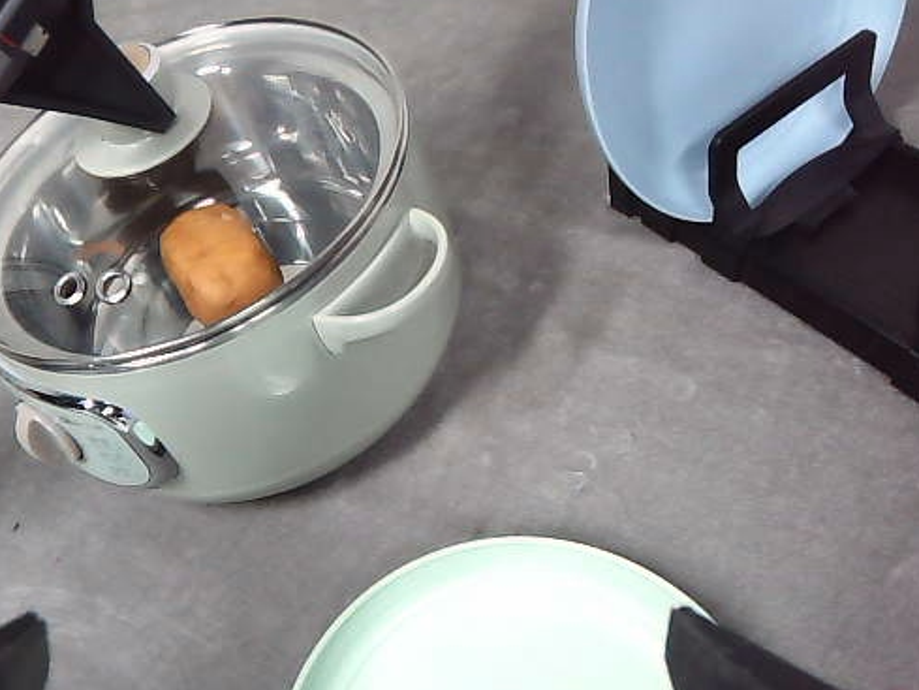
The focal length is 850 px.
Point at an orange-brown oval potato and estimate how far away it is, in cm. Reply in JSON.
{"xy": [222, 267], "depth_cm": 43.6}
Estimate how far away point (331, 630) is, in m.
0.379
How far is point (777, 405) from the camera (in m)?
0.412
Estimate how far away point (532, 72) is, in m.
0.606
